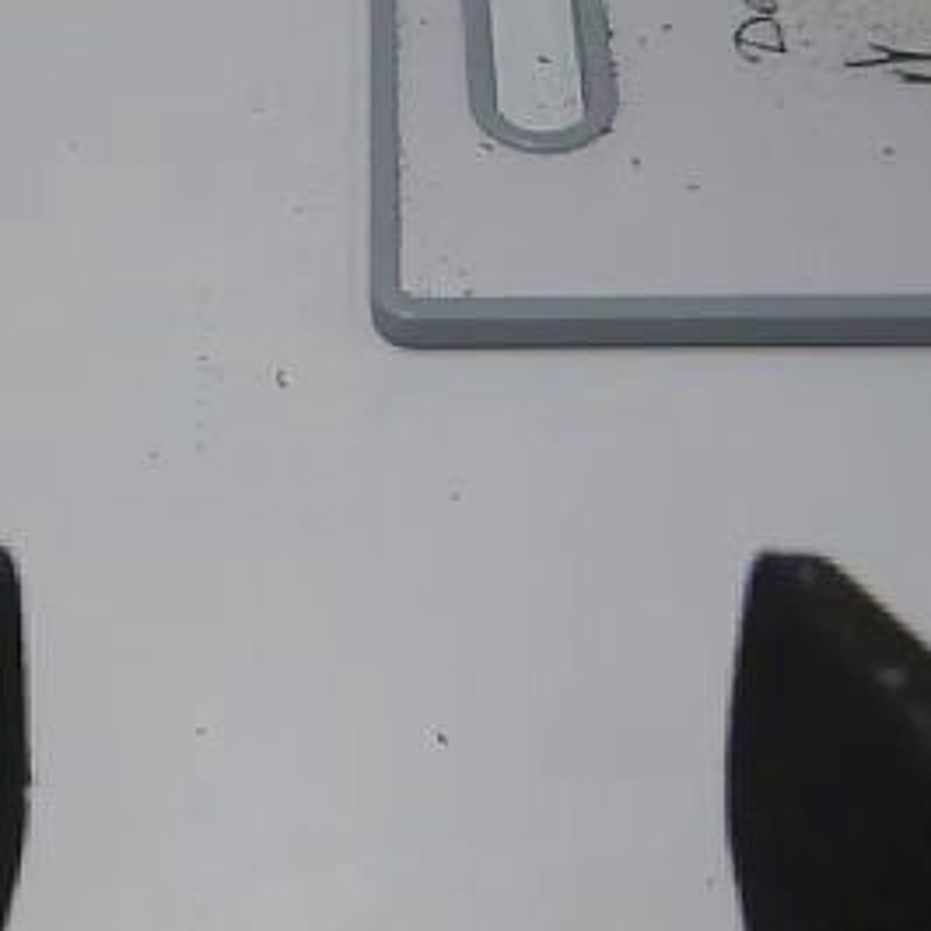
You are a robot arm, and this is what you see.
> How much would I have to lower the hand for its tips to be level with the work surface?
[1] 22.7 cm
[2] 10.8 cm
1
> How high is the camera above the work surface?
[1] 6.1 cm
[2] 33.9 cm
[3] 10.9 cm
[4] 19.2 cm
2
